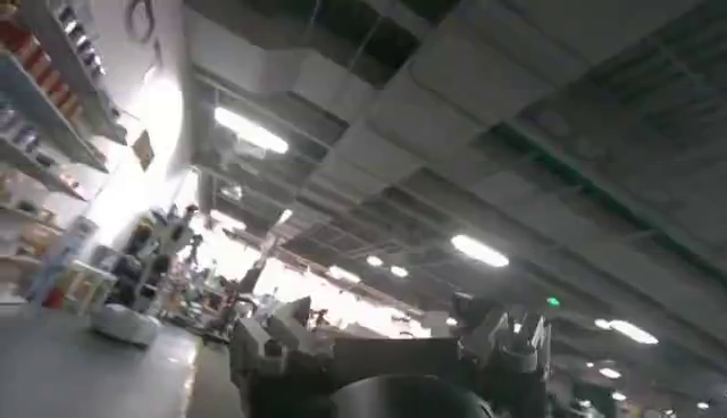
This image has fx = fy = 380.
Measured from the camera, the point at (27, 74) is 1.8 m away.
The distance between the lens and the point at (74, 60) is 2.3 m.
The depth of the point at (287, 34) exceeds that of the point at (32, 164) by 1.9 m.
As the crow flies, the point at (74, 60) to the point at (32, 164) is 0.7 m.
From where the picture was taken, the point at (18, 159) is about 2.3 m away.
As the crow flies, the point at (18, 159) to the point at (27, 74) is 0.8 m.
